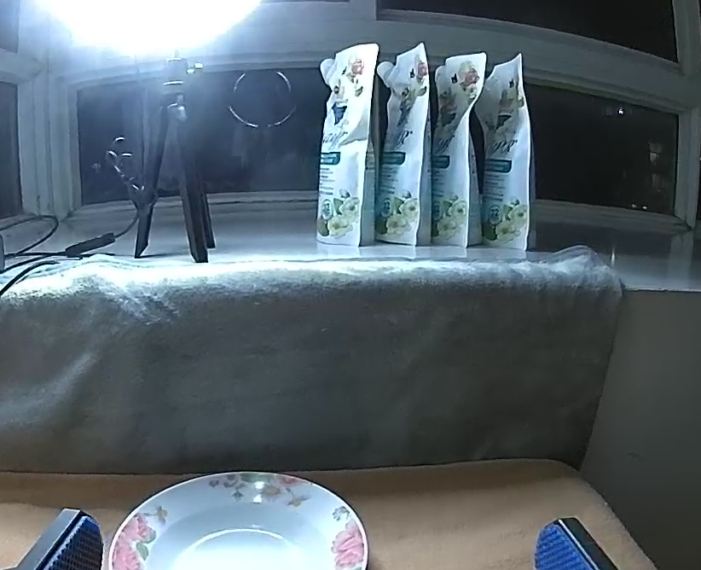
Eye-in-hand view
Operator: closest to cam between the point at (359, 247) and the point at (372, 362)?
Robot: Weighing the point at (359, 247) against the point at (372, 362) for camera distance, the nearer is the point at (372, 362).
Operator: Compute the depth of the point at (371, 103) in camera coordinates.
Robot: The point at (371, 103) appears at a camera distance of 20.6 inches.
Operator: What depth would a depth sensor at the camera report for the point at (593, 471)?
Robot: Seen from the camera, the point at (593, 471) lies at a depth of 18.4 inches.
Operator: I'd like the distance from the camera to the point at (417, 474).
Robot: In camera coordinates, the point at (417, 474) has a depth of 17.0 inches.
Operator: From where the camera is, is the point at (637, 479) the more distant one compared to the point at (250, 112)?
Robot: No.
